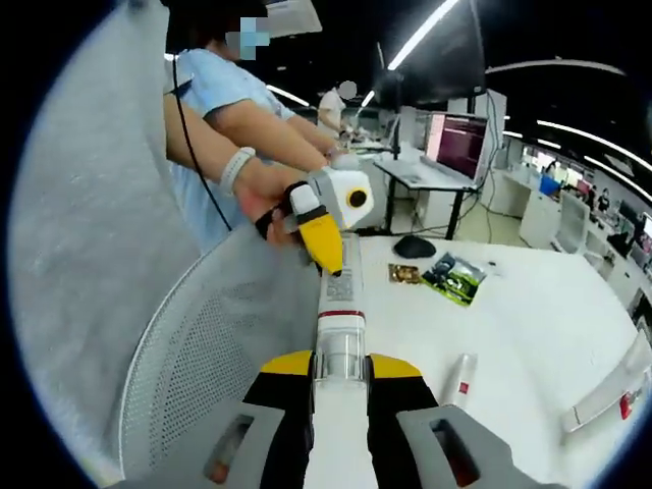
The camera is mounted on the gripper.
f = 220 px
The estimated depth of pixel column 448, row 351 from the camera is 0.260 m.
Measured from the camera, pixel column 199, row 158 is 0.234 m away.
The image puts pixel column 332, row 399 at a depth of 0.209 m.
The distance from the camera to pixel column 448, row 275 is 0.402 m.
